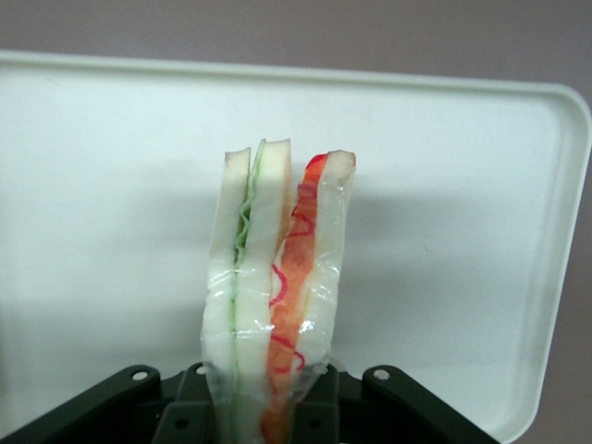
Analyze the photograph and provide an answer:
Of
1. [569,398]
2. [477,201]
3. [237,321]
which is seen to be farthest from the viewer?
[569,398]

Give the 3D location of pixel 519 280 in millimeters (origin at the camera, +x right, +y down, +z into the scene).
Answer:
(159, 39, 257)

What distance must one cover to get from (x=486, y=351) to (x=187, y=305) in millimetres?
219

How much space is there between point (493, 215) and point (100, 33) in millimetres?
264

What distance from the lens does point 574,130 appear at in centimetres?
23.8

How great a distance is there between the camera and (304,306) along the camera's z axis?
0.107 m

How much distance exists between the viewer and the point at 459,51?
0.218 meters

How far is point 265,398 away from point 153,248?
148 mm

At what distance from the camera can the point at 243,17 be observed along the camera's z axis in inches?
7.83

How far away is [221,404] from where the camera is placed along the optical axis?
0.309 ft

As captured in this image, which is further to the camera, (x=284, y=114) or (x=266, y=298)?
(x=284, y=114)

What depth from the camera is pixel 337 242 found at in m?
0.113

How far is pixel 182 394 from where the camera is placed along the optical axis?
102 mm

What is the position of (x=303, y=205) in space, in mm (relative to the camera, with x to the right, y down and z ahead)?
(2, -7, 115)

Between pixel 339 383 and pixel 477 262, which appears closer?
pixel 339 383

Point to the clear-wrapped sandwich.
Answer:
[274,277]

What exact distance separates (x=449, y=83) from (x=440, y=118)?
2.1cm

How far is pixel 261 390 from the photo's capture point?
10.1 cm
